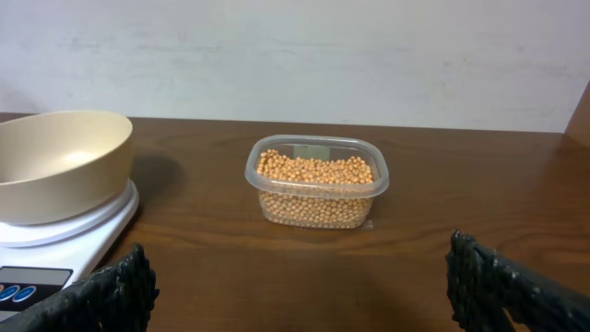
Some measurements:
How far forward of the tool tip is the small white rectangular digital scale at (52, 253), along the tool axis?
14.8 cm
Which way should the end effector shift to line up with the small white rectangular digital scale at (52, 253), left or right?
left
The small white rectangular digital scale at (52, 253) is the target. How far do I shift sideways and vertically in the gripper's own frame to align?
22.9 cm left; 12.2 cm down
